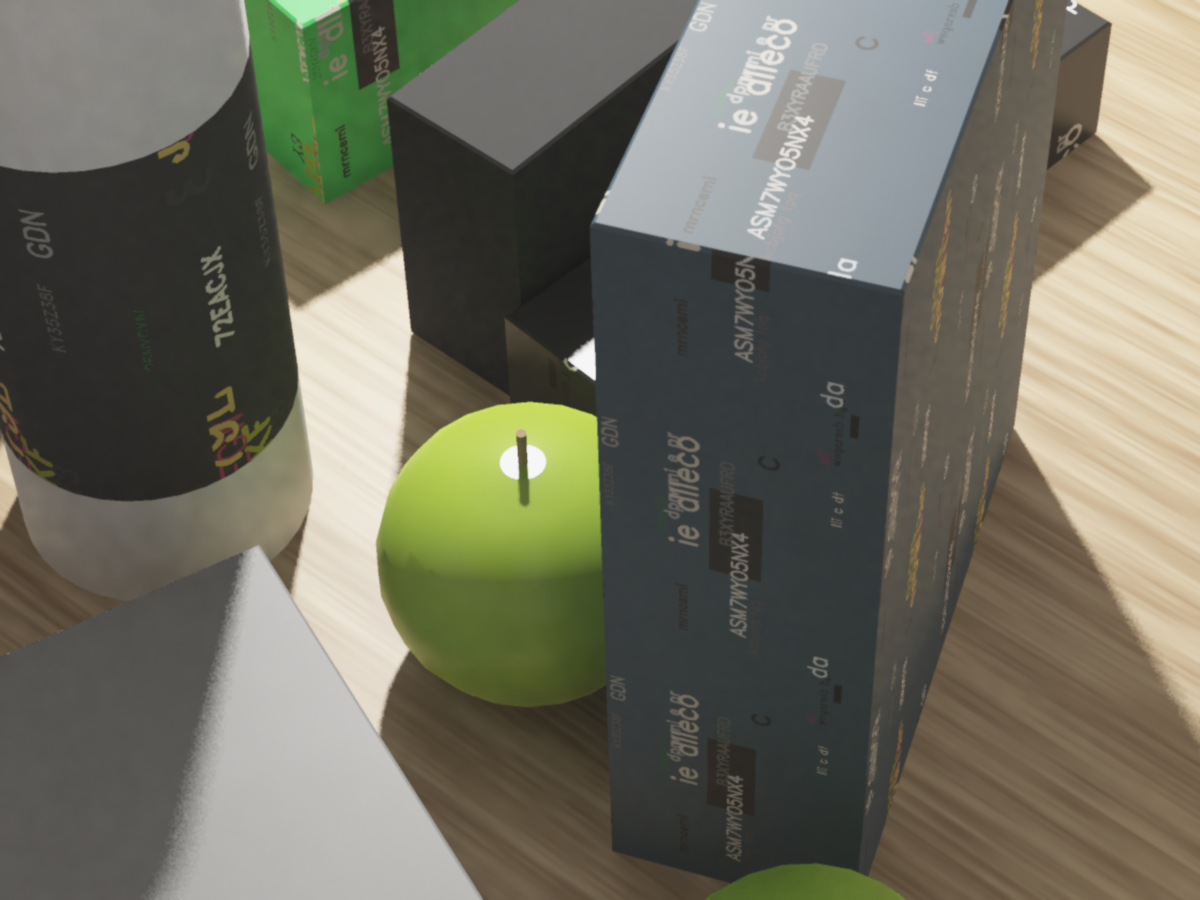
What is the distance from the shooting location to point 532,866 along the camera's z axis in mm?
695

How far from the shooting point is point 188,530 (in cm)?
73.0

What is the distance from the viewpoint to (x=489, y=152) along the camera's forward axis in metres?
0.729

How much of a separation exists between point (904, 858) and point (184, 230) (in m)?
0.222

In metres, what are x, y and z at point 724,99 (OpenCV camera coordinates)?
(0.024, -0.067, 0.561)

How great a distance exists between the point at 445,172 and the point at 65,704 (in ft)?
0.566

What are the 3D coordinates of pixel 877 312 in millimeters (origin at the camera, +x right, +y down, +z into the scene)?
(50, -25, 533)

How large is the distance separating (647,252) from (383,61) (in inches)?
11.73

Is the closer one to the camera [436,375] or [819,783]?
[819,783]

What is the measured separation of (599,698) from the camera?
726mm

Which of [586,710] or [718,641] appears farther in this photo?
[586,710]

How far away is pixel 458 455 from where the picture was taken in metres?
0.692

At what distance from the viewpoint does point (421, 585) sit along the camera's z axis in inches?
27.02

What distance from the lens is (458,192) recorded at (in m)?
0.747

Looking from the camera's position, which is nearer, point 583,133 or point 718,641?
point 718,641

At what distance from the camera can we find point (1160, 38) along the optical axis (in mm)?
881

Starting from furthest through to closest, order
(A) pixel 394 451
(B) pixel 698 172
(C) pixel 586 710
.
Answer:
(A) pixel 394 451, (C) pixel 586 710, (B) pixel 698 172

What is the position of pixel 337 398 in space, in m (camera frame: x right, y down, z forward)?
(-0.071, -0.014, 0.794)

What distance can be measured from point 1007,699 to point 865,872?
0.067 metres

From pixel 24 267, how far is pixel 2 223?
0.013 m

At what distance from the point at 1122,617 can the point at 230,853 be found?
0.784 feet

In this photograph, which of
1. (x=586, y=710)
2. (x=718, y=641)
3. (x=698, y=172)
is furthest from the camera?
(x=586, y=710)

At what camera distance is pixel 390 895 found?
62.6 cm
